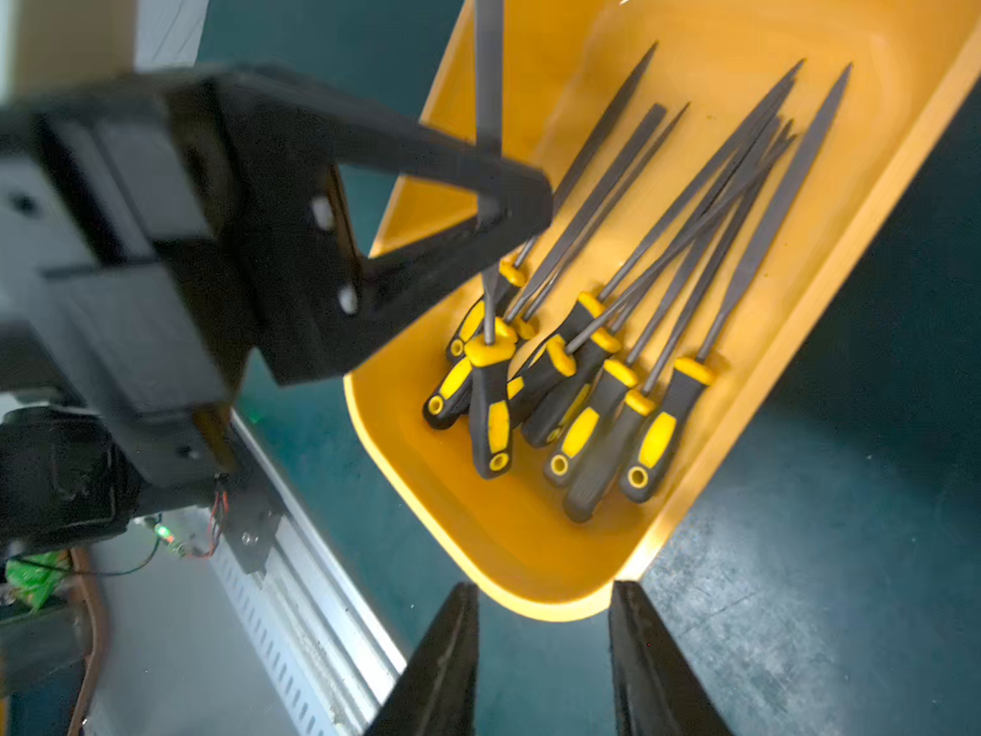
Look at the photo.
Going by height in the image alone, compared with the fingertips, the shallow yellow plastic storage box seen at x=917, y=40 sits higher.
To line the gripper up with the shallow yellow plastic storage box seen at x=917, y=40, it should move 13.7 cm to the right and 11.8 cm up.
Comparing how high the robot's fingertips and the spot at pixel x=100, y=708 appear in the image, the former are higher.
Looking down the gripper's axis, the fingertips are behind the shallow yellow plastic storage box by 12.3 cm.
